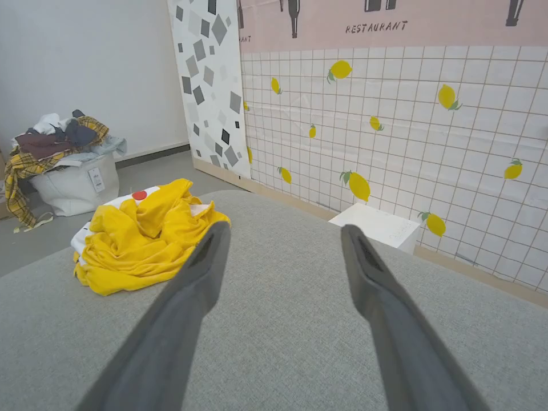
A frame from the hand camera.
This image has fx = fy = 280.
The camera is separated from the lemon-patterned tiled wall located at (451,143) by 28.1 inches.
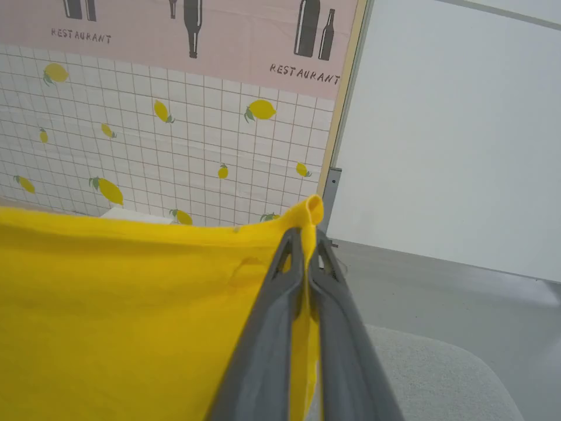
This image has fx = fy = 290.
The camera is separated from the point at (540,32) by 26.5 inches.
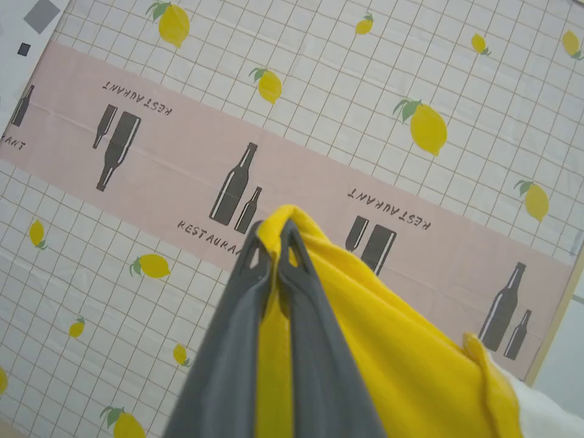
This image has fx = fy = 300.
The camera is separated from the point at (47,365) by 23.9 inches.
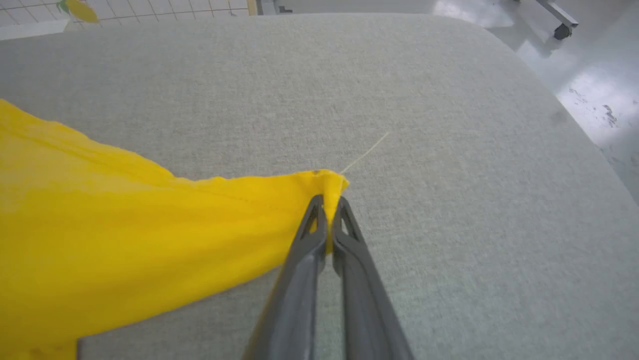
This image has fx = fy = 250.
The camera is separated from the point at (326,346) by 4.5 inches.
